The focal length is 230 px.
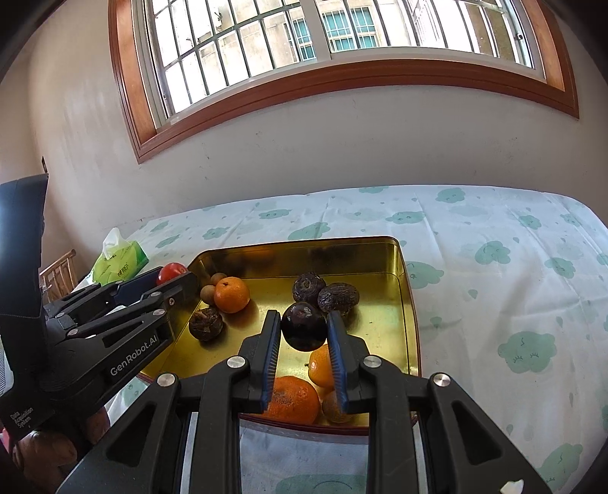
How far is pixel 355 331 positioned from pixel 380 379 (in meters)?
0.138

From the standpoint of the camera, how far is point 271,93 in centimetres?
48.4

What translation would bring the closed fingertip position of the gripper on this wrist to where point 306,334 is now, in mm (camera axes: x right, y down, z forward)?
(1, 1, -18)

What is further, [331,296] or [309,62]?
[309,62]

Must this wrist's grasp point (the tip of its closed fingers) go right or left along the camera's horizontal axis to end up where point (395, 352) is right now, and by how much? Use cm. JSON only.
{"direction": "right", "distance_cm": 7.6}

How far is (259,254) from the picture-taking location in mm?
271

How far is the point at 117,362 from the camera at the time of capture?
0.071 meters

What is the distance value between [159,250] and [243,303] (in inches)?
13.75

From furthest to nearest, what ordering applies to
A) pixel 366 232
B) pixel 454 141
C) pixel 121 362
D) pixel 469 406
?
pixel 454 141, pixel 366 232, pixel 121 362, pixel 469 406

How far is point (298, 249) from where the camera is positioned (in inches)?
10.07

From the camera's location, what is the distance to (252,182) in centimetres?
66.7

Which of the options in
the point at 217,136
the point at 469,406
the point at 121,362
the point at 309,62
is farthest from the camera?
the point at 217,136

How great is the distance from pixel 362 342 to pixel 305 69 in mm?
686

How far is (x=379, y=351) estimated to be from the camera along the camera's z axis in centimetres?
17.8

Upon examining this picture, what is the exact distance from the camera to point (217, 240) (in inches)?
16.66

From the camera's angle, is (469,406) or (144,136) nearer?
(469,406)

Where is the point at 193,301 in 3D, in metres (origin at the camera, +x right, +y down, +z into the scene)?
(-0.136, 0.053, 0.267)

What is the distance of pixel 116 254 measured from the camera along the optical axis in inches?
14.17

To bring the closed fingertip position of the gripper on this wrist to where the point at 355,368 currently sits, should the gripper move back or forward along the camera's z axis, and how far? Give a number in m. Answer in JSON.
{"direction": "back", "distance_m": 0.055}

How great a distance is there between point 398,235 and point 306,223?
0.506ft

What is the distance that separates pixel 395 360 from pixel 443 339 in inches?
1.88

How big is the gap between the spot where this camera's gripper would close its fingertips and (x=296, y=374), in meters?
0.078

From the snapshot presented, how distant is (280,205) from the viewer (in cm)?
48.4

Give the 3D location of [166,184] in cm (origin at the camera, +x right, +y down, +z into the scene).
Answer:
(-53.0, -28.8, 76.5)

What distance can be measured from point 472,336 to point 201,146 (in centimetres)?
79.6

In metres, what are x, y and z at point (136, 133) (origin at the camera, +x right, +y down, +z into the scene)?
(-0.650, -0.492, 0.643)

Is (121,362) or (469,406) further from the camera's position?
(121,362)
